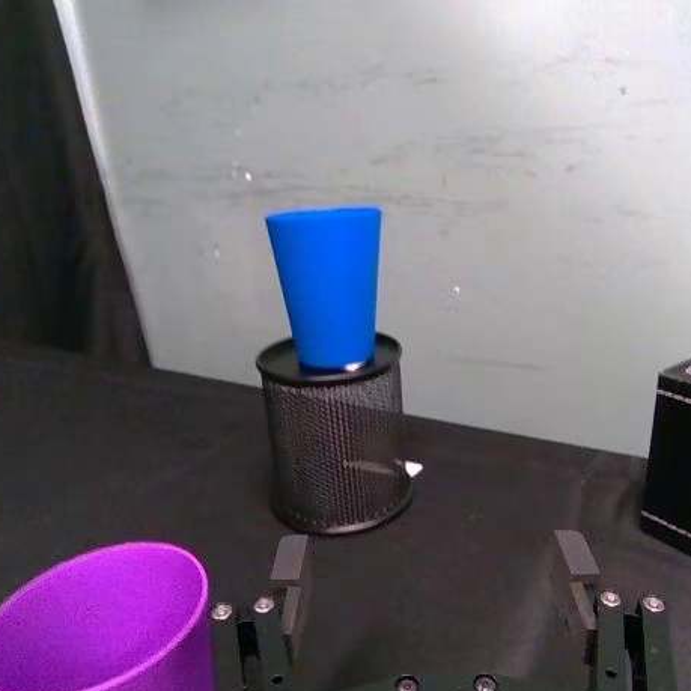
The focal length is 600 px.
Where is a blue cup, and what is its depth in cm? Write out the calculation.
Pixel: (330, 288)
Endpoints: (282, 291), (377, 291)
Span in pixels = 377 − 282 = 95 px
True span ≈ 5.1 cm
Distance = focal length × true span / span in pixels = 600 × 5.1 / 95 = 32.2 cm
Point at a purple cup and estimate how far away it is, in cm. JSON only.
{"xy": [95, 634], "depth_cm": 20.0}
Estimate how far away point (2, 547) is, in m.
0.348
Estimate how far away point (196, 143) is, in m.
0.878
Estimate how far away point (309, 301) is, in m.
0.310
